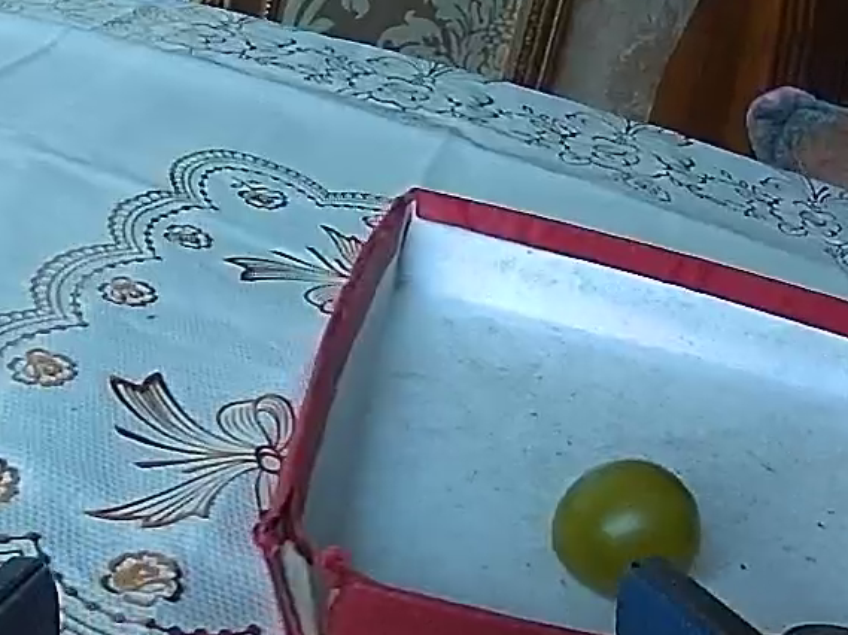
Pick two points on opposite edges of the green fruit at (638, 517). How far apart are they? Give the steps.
Physical size ≈ 3.5 cm
Edge pixels: (551, 548), (693, 499)
Size in the image = sqrt((693 - 551)^2 + (548 - 499)^2) = 150 px
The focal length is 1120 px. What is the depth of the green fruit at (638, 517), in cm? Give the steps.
Depth = focal length * physical size / size in the image = 1120 * 3.5 / 150 = 26.1 cm
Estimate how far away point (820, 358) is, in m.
0.373
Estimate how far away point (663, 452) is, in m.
0.322
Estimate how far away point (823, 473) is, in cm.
32.8
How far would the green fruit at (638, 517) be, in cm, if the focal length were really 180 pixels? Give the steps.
Depth = focal length * physical size / size in the image = 180 * 3.5 / 150 = 4.2 cm
